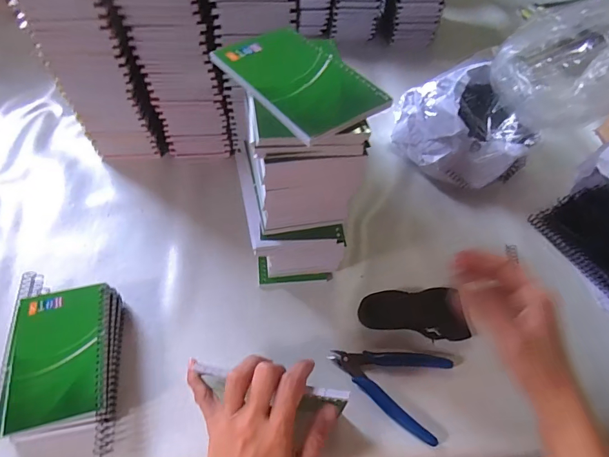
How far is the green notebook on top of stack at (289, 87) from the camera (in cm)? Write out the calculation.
Opposite edges: (210, 54), (392, 101)
True size parallel to the image plane ≈ 14.4 cm
Size in the image = √((392 − 210)² + (101 − 54)²) = 188 px
Focal length ≈ 380 px
Distance = focal length × true size / size in the image = 380 × 14.4 / 188 = 29.1 cm
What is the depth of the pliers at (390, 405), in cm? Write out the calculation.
Opposite edges: (331, 361), (453, 361)
True size parallel to the image plane ≈ 12.5 cm
Size in the image = 453 − 331 = 122 px
Distance = focal length × true size / size in the image = 380 × 12.5 / 122 = 38.9 cm
